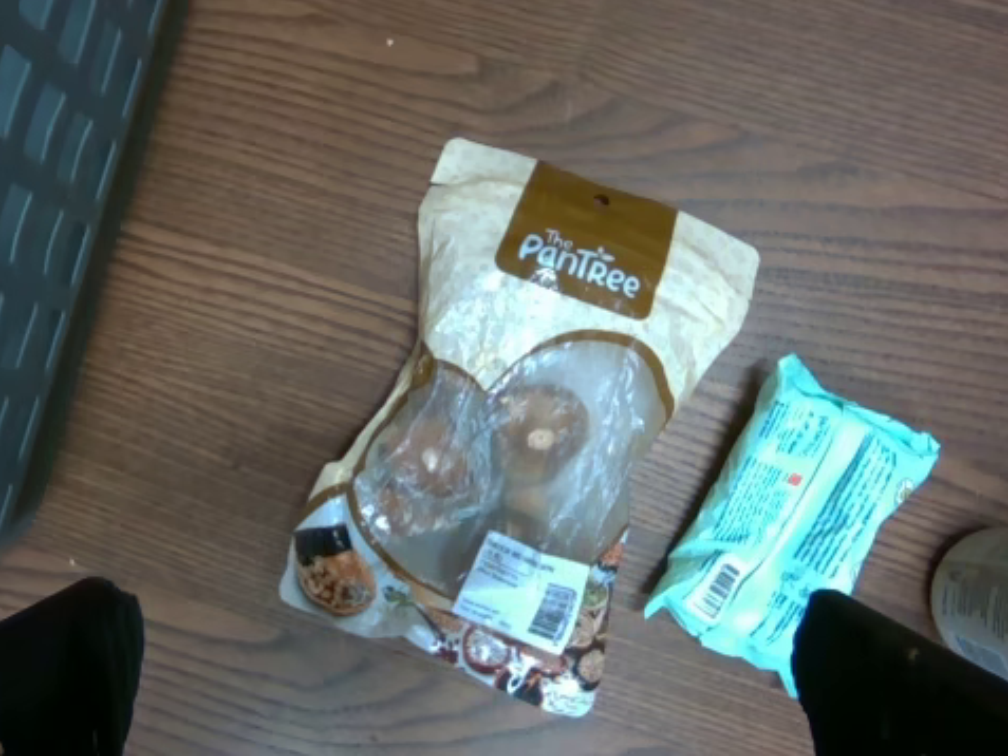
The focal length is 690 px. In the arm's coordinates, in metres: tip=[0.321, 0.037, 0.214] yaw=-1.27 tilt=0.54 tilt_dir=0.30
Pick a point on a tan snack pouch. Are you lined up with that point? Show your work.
Tan snack pouch: pixel (455, 547)
Spot straight below the gripper: (458, 497)
Offset right in the picture ≈ -0.001 m
Offset up in the picture ≈ -0.021 m
Picture right, in the arm's axes = (cos(yaw), sin(yaw)) = (cos(-1.27), sin(-1.27)) = (0.296, -0.955)
Picture up, in the arm's axes = (-sin(yaw), cos(yaw)) = (0.955, 0.296)
Move = offset right * picture right + offset up * picture up = -0.001 * (0.296, -0.955) + (-0.021) * (0.955, 0.296) = (-0.020, -0.005) m
Goal = tip + move = (0.321, 0.037) + (-0.020, -0.005) = (0.301, 0.032) m
Length of the move = sqrt((-0.020)^2 + (-0.005)^2) = 0.021 m
Lined up (within 0.02 m)? 0.021 >= 0.02, so no
